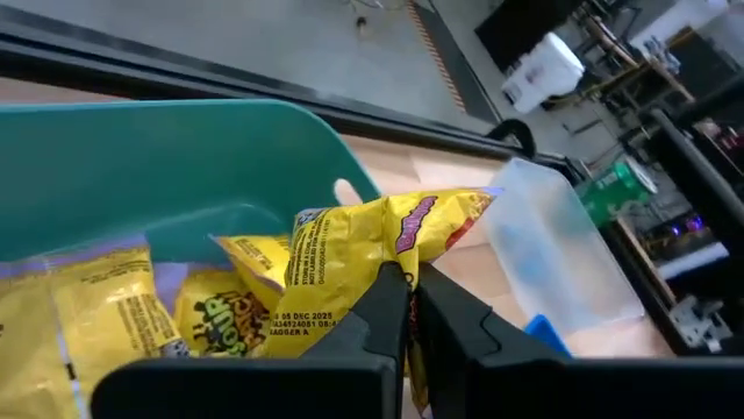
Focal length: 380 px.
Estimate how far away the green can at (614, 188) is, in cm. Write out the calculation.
Real size ≈ 5.5 cm
Opposite edges: (603, 172), (628, 209)
Apparent size = sqrt((628 - 603)^2 + (209 - 172)^2) = 45 px
Distance from the camera = focal length * real size / apparent size = 380 * 5.5 / 45 = 46.4 cm
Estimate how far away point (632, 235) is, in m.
0.693
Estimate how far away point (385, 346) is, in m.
0.061
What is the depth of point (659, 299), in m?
0.578
